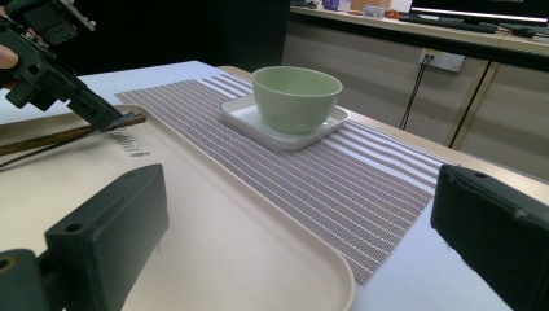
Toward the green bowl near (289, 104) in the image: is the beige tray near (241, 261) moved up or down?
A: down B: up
B
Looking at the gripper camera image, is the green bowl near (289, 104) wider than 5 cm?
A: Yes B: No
A
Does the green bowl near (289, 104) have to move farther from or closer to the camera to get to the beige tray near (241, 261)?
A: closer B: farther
A
